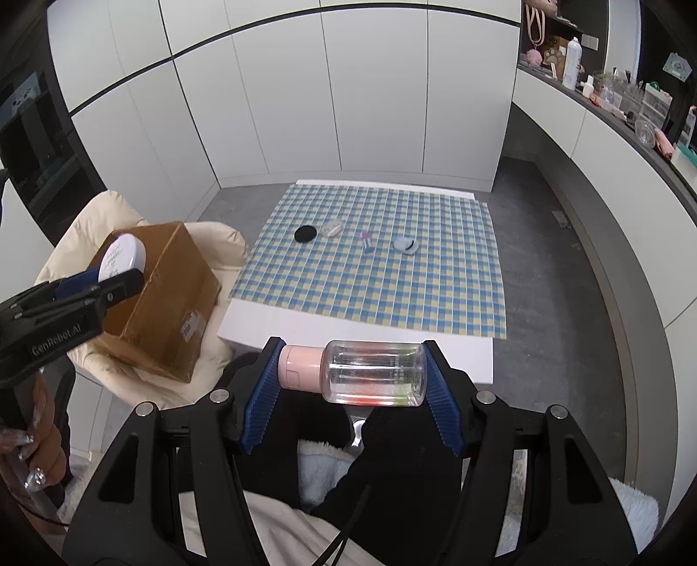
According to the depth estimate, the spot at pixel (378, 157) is 137.8 cm from the camera.
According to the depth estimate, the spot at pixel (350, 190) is 74.7 cm from the camera.
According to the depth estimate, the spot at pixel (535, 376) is 77.7 cm from the camera.
